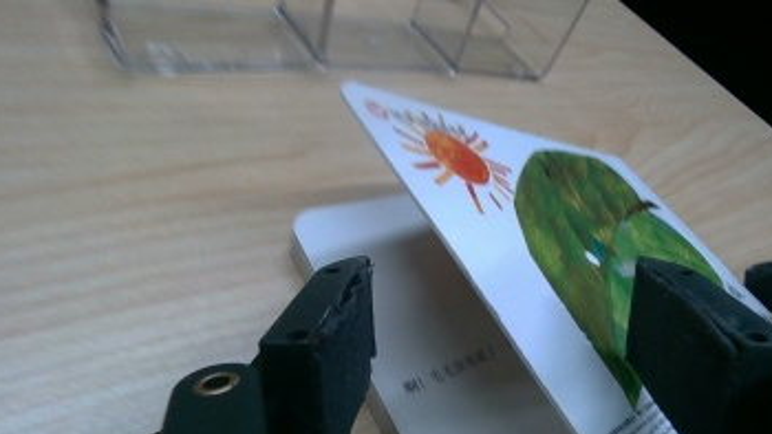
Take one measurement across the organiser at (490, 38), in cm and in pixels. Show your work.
Physical span ≈ 24.5 cm
Opposite edges: (104, 39), (565, 39)
Span in pixels = 565 − 104 = 461 px
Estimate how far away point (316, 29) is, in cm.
22.3
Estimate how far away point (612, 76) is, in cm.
37.6
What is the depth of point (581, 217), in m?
0.16
